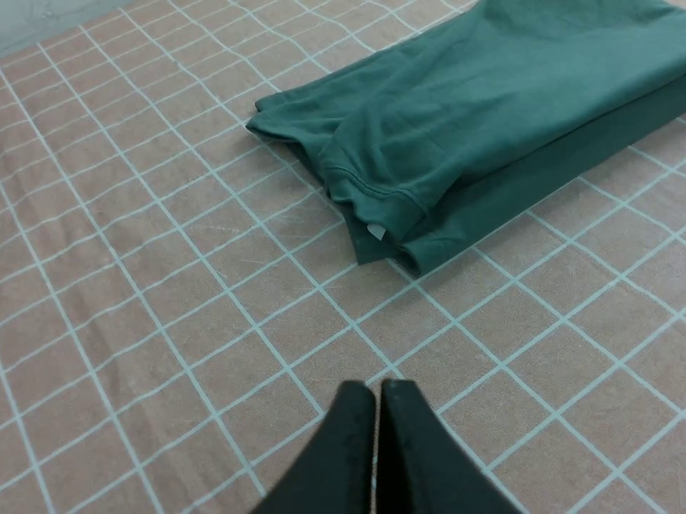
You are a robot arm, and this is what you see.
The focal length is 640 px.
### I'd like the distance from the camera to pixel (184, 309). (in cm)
42.2 centimetres

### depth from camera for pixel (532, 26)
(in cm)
50.0 centimetres

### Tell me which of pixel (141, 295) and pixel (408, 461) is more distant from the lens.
pixel (141, 295)

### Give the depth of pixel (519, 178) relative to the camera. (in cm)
41.7 centimetres

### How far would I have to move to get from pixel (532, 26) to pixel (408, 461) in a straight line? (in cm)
48.3 centimetres

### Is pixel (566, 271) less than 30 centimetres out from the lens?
no

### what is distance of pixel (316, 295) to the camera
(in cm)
41.1 centimetres

